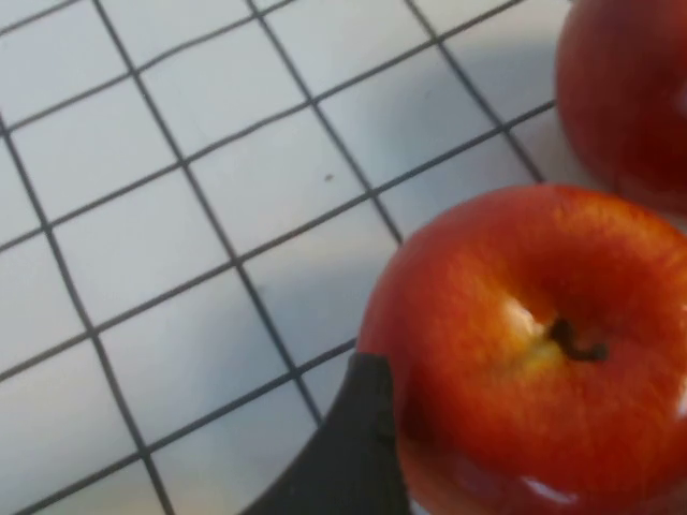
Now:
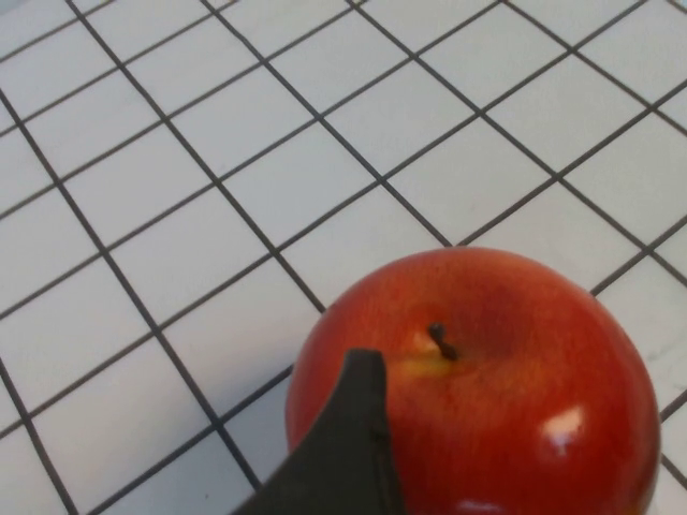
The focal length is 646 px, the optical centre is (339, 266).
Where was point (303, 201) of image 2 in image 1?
out of view
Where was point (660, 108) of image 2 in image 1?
out of view
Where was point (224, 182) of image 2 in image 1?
out of view
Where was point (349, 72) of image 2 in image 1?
out of view
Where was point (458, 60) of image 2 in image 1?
out of view
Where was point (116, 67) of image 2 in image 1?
out of view
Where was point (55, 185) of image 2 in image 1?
out of view
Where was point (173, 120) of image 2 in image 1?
out of view
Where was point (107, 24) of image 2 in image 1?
out of view
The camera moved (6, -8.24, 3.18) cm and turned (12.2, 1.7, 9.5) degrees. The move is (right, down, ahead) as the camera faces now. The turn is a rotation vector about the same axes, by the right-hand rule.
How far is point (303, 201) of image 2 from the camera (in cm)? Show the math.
In image 1: out of view, so can't triangulate
Estimated depth ≈ 24.6 cm
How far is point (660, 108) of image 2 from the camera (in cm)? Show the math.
In image 1: out of view, so can't triangulate
Estimated depth ≈ 24.2 cm
